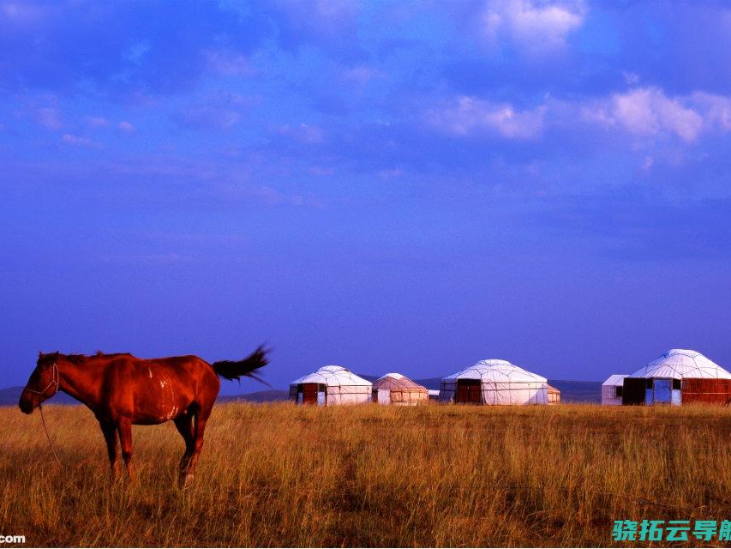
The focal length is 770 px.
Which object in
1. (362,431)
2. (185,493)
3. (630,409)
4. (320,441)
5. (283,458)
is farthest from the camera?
(630,409)

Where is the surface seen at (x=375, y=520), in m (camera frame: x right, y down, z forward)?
(0.10, 2.33, 7.31)

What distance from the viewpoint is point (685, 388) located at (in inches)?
1728

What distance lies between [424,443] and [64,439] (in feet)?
20.3

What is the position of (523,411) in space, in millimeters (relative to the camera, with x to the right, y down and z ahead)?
(5782, 5021, 28286)

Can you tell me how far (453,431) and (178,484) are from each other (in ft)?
31.0

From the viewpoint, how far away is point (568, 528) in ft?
23.1

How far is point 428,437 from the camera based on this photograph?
15.0 meters

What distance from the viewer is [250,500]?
26.0 ft

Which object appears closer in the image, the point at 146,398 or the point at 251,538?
the point at 251,538

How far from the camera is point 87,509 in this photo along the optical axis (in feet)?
23.8

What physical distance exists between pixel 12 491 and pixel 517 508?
515cm

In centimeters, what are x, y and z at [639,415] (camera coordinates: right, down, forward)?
(901, 464, 2539)

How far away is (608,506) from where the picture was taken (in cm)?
791

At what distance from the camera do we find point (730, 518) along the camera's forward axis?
296 inches

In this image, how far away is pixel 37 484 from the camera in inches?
313

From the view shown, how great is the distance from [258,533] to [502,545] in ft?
6.92

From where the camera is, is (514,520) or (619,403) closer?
(514,520)

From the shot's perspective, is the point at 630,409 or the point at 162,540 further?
the point at 630,409

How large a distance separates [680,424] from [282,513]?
16721 mm

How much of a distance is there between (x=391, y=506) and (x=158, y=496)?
2421 mm

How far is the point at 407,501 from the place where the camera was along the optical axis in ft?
25.7

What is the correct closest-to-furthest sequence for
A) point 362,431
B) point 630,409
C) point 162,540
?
point 162,540
point 362,431
point 630,409
